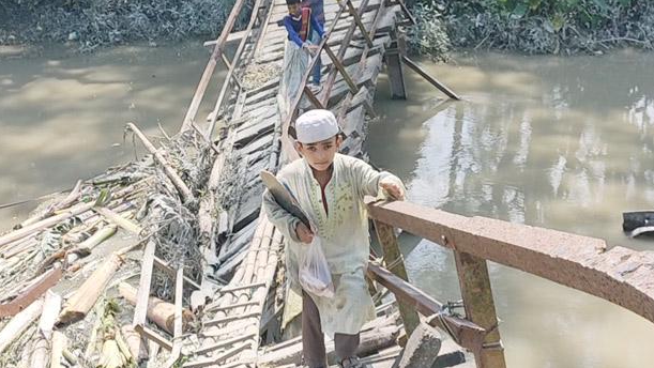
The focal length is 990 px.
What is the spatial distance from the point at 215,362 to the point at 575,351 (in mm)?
3445

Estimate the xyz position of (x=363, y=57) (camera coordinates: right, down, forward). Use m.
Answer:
(0.36, -1.25, 9.73)

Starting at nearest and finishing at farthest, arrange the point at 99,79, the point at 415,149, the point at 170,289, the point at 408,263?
1. the point at 170,289
2. the point at 408,263
3. the point at 415,149
4. the point at 99,79

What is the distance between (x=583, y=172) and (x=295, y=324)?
17.6 feet

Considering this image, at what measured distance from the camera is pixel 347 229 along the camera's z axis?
3795 millimetres

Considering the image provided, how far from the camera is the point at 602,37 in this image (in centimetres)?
1415

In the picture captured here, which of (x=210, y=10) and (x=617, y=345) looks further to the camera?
(x=210, y=10)

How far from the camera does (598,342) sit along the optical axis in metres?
7.18

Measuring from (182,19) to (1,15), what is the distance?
299 centimetres

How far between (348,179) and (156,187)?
4787mm

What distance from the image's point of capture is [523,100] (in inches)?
491

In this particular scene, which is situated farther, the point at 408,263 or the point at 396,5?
the point at 396,5

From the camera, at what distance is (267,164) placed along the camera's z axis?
7792 millimetres

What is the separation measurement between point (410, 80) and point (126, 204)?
563 centimetres

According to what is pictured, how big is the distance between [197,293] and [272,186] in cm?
295

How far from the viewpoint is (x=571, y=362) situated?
6997 millimetres

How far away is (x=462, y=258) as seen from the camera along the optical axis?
108 inches

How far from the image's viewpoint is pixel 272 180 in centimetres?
356

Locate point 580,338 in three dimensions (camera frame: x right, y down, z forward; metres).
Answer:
(1.85, 1.13, 7.26)

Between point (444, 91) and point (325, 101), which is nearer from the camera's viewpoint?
point (325, 101)

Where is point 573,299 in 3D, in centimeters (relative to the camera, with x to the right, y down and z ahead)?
(194, 90, 781)

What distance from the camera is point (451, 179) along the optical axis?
10.4 meters

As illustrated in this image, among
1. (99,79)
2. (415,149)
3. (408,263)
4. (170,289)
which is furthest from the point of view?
(99,79)
